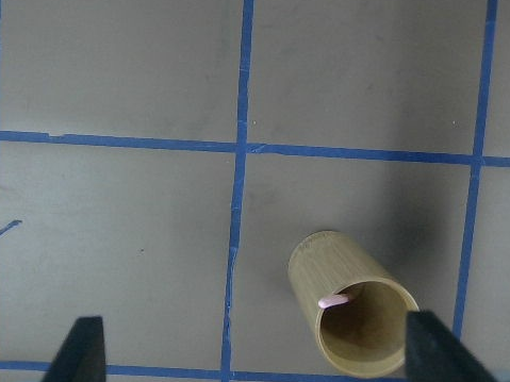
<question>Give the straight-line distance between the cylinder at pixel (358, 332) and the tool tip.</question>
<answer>Approximately 32.8 cm.</answer>
